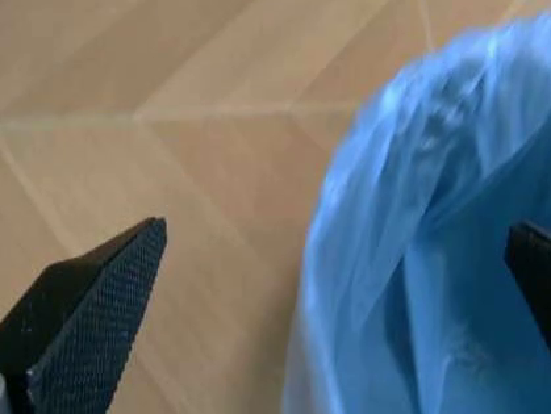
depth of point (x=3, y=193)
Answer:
It's 55.0 cm away.
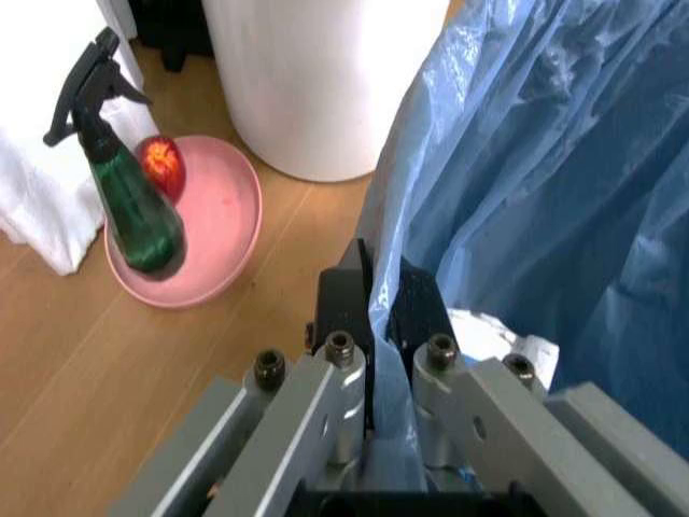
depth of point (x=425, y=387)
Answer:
It's 9.1 cm away.
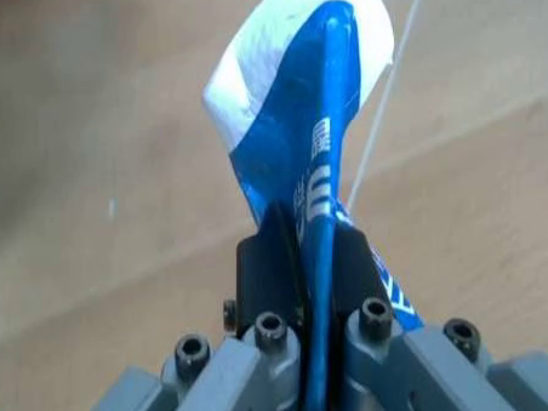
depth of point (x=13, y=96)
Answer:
It's 33.9 cm away.
